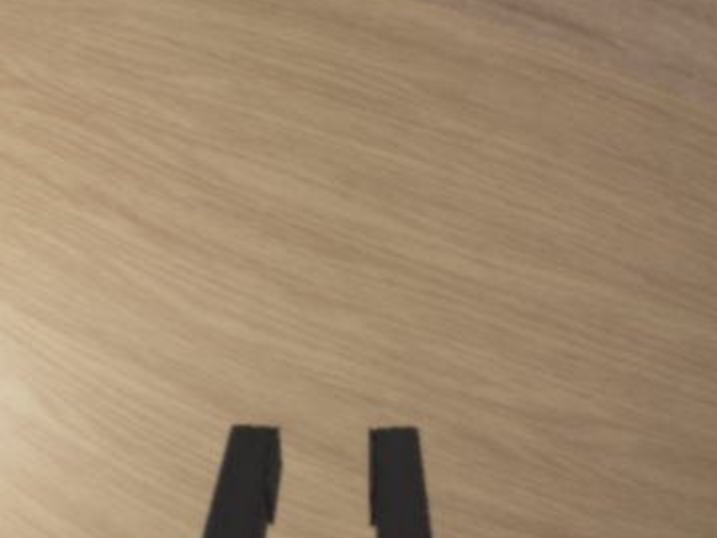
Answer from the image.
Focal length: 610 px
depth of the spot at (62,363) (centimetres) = 43.6
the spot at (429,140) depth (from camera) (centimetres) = 44.9
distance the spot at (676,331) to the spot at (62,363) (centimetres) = 46.5
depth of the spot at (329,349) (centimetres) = 42.6
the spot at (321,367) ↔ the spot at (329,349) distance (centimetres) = 1.4
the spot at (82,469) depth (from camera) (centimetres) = 42.0
